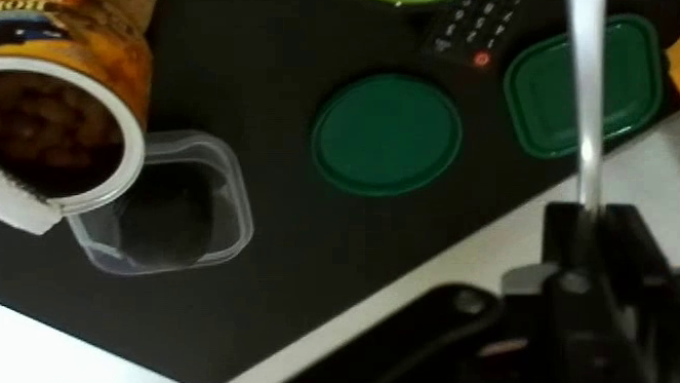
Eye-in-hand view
From the camera, how far is the green lid seen at (386, 136)? In cm, please. Leave out the unit. -> 44.4
Is the green lid seen at (386, 136) more than 20 cm wide, edge to edge? -> Nope.
